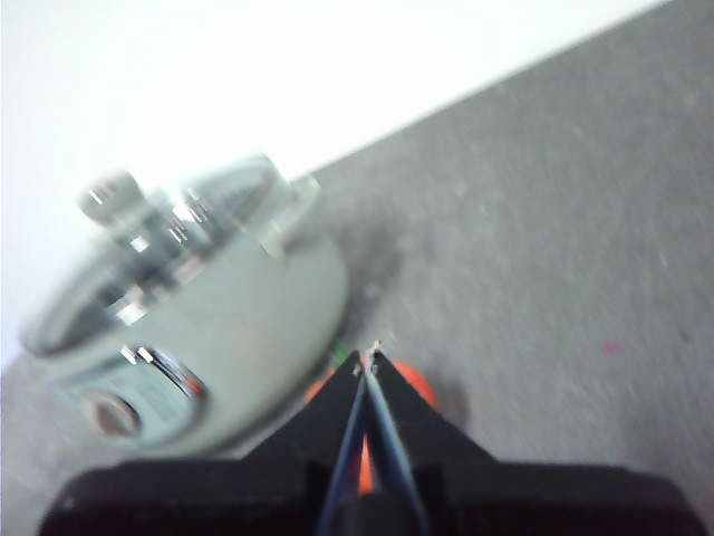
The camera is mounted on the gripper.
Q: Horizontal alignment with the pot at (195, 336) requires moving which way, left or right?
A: left
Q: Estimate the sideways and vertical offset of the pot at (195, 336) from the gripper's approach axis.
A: left: 0.111 m, down: 0.090 m
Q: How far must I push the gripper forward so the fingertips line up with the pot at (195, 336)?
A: 0.175 m
